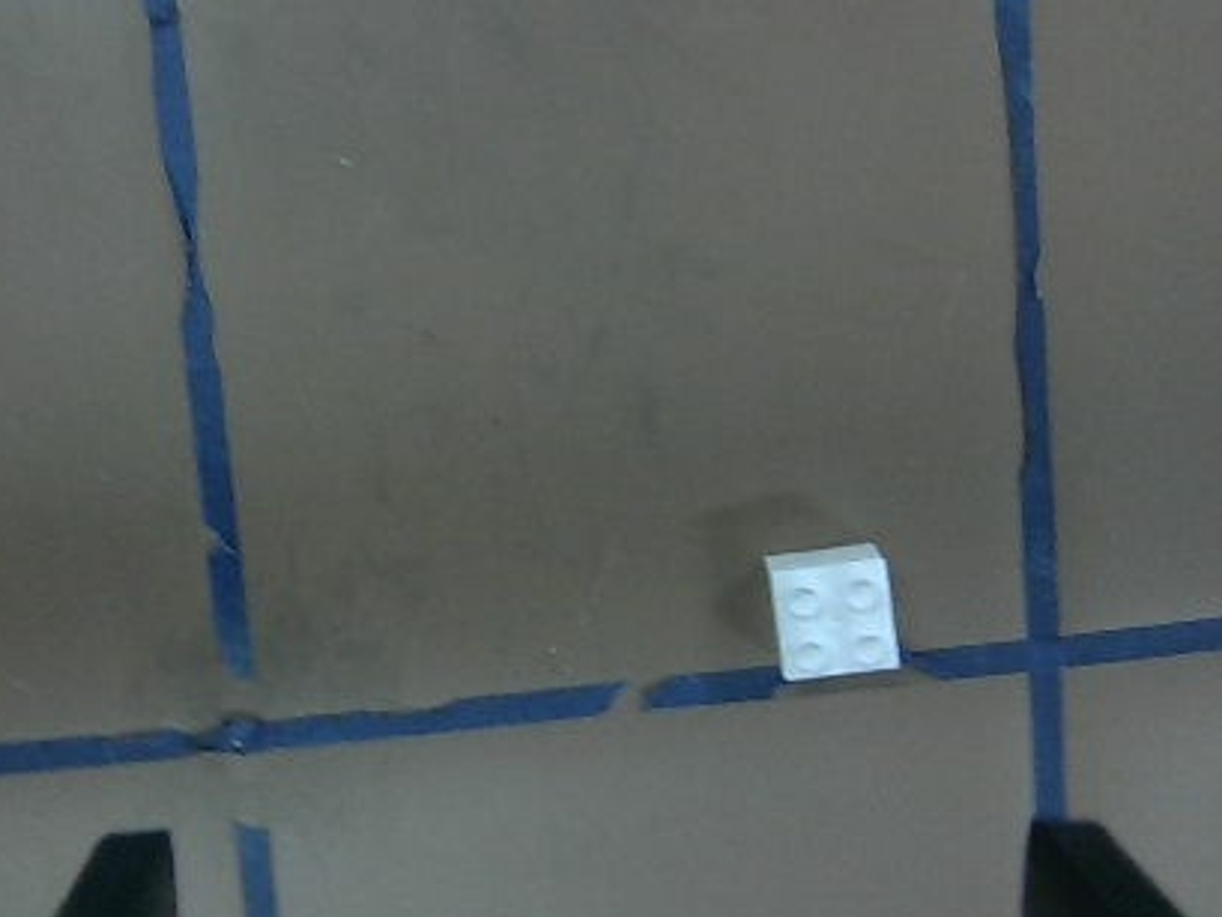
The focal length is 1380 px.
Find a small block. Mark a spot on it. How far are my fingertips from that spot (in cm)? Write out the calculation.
Where the fingertips would meet: pixel (595, 868), depth ≈ 16.0 cm
Small block: pixel (841, 610), depth ≈ 38.4 cm
Forward = object depth - fingertip depth = 38.4 - 16.0 = 22.4 cm
Right of the fingertips ≈ 8.3 cm
Down from the fingertips ≈ 1.3 cm
Straight-line distance = sqrt(forward^2 + right^2 + down^2) = sqrt(22.4^2 + 8.3^2 + 1.3^2) = 23.9 cm
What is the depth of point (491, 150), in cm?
39.3
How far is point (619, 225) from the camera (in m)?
0.40
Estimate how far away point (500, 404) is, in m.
0.40
